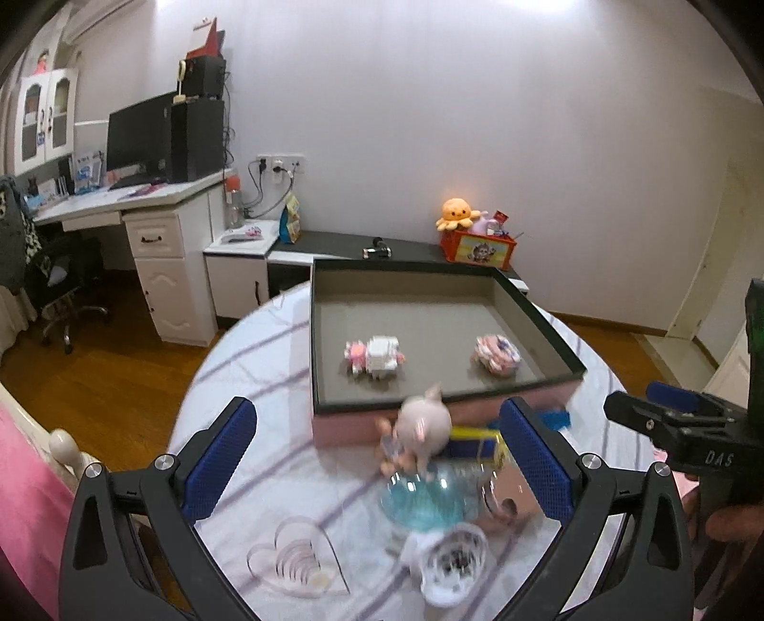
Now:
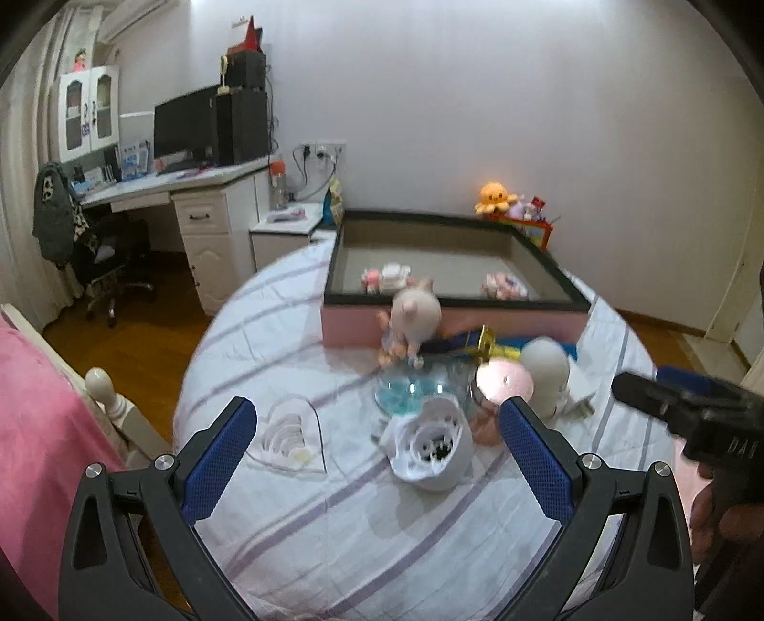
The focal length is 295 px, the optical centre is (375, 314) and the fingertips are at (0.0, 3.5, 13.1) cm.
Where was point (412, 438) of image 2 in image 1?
[434, 557]
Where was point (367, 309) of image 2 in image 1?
[364, 416]
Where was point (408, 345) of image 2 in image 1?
[417, 461]
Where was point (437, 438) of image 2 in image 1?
[456, 551]
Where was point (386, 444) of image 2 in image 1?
[409, 565]
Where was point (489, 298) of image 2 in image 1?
[488, 378]
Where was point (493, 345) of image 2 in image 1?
[506, 455]
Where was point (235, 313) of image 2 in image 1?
[204, 403]
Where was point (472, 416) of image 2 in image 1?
[484, 518]
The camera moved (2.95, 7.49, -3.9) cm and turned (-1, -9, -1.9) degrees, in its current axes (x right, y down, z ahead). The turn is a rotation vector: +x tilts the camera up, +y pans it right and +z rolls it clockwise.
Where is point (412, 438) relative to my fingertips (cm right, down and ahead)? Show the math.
Match in image 1: (434, 557)
Lens distortion: too large to triangulate
Estimated depth ≈ 16.7 cm
Right of the camera ≈ 2.3 cm
Down from the camera ≈ 7.6 cm
From the fingertips = (right, down, depth) − fingertips = (2.3, 7.6, 16.7) − (0.0, 3.5, 13.1) = (2.3, 4.1, 3.6) cm
Between the fingers? no
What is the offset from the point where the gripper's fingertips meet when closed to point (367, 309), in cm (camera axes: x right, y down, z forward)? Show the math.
Match in image 1: (364, 416)
Lens distortion: small
With the camera's turn undone = (364, 416) rotated by (1, 9, 1.9) degrees = (407, 411)
Disparity in y = 411 − 309 = 102 px
Pixels from centre = 411 − 314 = 97 px
Depth = (focal length × move down − pixels from centre × move ahead) / disparity = (295 × 7.49 − 97 × (-3.9)) / 102 = (2209.55 − (-378.3)) / 102 = 2587.85 / 102 = 25.4 cm
Right of the camera = (x − centre x) × depth / focal length = (367 − 375) × 25.4 / 295 = -0.7 cm
Down from the camera = (y − centre y) × depth / focal length = (309 − 314) × 25.4 / 295 = -0.4 cm
From the fingertips = (right, down, depth) − fingertips = (-0.7, -0.4, 25.4) − (0.0, 3.5, 13.1) = (-0.7, -3.9, 12.3) cm
Between the fingers? no
